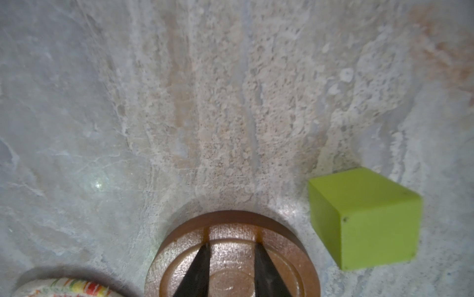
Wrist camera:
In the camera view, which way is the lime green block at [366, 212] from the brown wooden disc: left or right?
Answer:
right
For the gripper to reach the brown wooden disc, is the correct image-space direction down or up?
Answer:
up
